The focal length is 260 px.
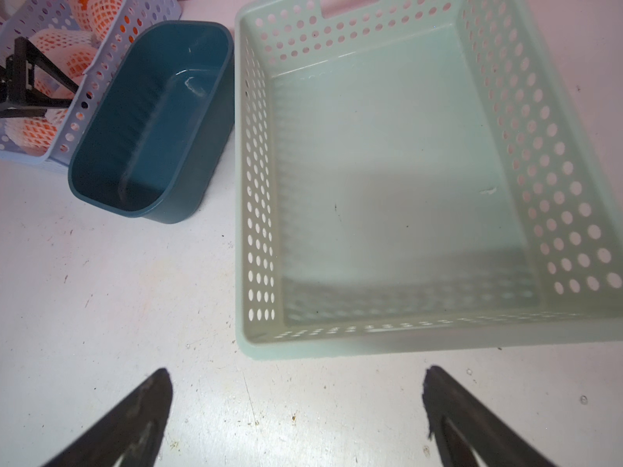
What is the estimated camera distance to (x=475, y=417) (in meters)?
0.071

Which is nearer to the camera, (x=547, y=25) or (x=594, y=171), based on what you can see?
(x=594, y=171)

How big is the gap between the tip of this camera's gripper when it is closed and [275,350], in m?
0.098

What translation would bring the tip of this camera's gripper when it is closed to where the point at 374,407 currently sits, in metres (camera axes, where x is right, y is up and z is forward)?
(0.060, -0.096, 0.145)

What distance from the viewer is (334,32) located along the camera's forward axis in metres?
0.318

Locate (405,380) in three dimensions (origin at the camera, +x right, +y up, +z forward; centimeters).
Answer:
(8.4, -12.4, 24.1)

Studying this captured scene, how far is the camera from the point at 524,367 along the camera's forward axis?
22.8 centimetres

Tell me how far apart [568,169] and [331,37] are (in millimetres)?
272

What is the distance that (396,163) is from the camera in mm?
294

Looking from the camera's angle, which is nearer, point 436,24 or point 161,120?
point 436,24

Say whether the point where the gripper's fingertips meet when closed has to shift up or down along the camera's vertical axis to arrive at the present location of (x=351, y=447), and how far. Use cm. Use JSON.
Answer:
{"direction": "down", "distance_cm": 12.7}

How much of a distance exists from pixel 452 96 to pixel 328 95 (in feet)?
0.467

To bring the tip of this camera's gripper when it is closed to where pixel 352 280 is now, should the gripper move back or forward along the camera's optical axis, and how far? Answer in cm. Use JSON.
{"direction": "forward", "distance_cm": 17.5}

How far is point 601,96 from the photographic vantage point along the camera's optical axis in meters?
0.268

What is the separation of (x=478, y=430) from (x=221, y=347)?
0.262 m

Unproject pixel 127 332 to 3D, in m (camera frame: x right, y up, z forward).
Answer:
(-0.222, -0.111, 0.306)

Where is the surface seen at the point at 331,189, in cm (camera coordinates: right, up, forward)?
(2.1, 4.7, 30.0)

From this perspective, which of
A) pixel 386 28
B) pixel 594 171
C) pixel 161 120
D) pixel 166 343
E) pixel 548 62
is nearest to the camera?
pixel 594 171

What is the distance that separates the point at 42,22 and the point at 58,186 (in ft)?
0.958

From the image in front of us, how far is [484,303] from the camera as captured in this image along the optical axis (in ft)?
0.796

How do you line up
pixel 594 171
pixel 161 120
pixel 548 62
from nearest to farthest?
pixel 594 171
pixel 548 62
pixel 161 120

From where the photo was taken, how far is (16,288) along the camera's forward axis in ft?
1.174

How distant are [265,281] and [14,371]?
37.1 centimetres

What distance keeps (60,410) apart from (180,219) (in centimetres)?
25.3

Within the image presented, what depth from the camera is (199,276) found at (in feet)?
1.005

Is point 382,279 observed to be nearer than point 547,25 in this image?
Yes

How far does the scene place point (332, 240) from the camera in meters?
0.284
